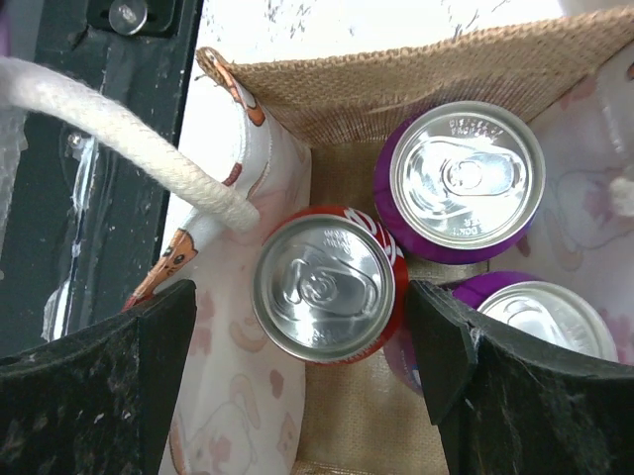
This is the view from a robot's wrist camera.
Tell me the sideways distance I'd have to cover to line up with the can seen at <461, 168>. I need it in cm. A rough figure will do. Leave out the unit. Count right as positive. 6
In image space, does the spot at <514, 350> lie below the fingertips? yep
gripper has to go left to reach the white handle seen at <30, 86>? yep
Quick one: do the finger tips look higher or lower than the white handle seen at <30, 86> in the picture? lower
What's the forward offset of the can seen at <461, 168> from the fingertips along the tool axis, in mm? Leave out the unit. 29
